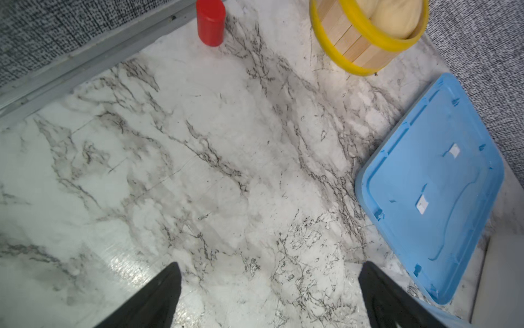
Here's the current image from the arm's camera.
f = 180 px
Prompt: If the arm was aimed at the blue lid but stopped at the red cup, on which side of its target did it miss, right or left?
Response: Left

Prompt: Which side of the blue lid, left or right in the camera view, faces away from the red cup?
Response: Right

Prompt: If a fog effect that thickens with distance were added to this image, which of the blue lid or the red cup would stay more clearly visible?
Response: The red cup

